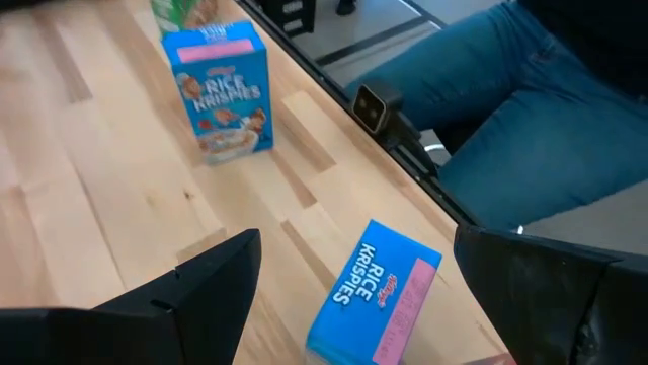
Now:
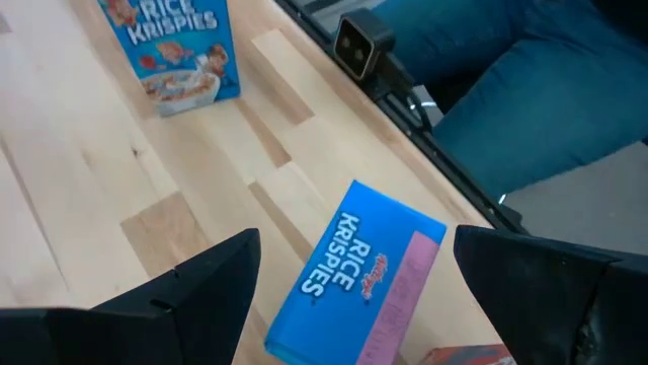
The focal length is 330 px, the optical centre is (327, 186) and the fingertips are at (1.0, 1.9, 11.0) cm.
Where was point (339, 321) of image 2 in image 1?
[361, 323]
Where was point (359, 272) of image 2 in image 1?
[376, 287]
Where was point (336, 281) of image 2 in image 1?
[358, 294]
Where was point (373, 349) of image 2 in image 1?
[386, 344]
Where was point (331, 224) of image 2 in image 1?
[354, 252]
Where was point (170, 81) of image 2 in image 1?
[219, 138]
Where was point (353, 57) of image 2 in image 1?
[369, 115]
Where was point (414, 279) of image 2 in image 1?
[417, 294]
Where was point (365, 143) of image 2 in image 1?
[379, 187]
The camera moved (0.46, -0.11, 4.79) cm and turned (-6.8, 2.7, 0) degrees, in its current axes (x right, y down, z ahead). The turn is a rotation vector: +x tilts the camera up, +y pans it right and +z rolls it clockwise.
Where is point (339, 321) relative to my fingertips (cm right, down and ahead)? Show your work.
In image 1: (361, 323)
Lens distortion: small
Corrected for the turn = (361, 323) rotated by (6.8, -2.7, 0) degrees = (344, 279)
Disparity in y = 279 − 321 = -42 px
Pixels from centre = 279 − 186 = 93 px
Depth = (focal length × move down − pixels from centre × move ahead) ÷ disparity = (330 × (-0.11) − 93 × 4.79) ÷ (-42) = (-36.3 − 445.47) ÷ (-42) = -481.77 ÷ (-42) = 11.5 cm
Right of the camera = (x − centre x) × depth ÷ focal length = (339 − 327) × 11.5 ÷ 330 = 0.4 cm
Down from the camera = (y − centre y) × depth ÷ focal length = (321 − 186) × 11.5 ÷ 330 = 4.7 cm
From the fingertips = (right, down, depth) − fingertips = (0.4, 4.7, 11.5) − (1.0, 1.9, 11.0) = (-0.6, 2.8, 0.5) cm
If I closed now, would that point be between the fingertips? no
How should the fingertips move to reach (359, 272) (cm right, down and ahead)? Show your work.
In image 1: (376, 287)
Lens distortion: small
Corrected for the turn = (376, 287) rotated by (6.8, -2.7, 0) degrees = (359, 245)
Disparity in y = 245 − 272 = -27 px
Pixels from centre = 245 − 186 = 59 px
Depth = (focal length × move down − pixels from centre × move ahead) ÷ disparity = (330 × (-0.11) − 59 × 4.79) ÷ (-27) = (-36.3 − 282.61) ÷ (-27) = -318.91 ÷ (-27) = 11.8 cm
Right of the camera = (x − centre x) × depth ÷ focal length = (359 − 327) × 11.8 ÷ 330 = 1.1 cm
Down from the camera = (y − centre y) × depth ÷ focal length = (272 − 186) × 11.8 ÷ 330 = 3.1 cm
From the fingertips = (right, down, depth) − fingertips = (1.1, 3.1, 11.8) − (1.0, 1.9, 11.0) = (0.1, 1.2, 0.8) cm
If I closed now, would that point be between the fingertips? maybe
